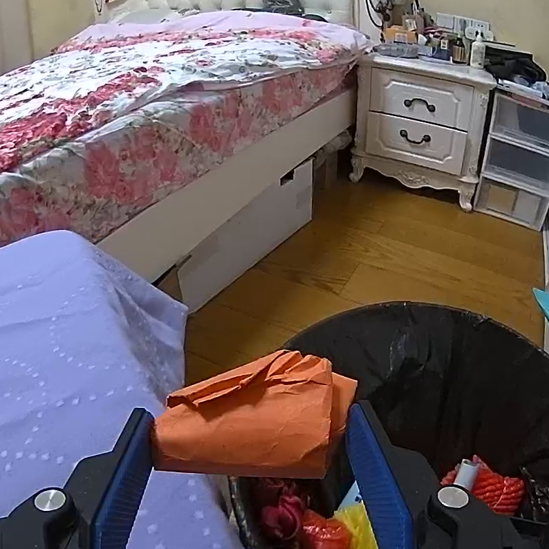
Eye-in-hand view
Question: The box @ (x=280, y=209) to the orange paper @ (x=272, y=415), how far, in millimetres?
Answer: 1274 mm

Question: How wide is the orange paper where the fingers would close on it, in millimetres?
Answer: 33 mm

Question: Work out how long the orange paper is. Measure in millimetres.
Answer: 51 mm

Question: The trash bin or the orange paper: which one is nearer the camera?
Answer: the orange paper

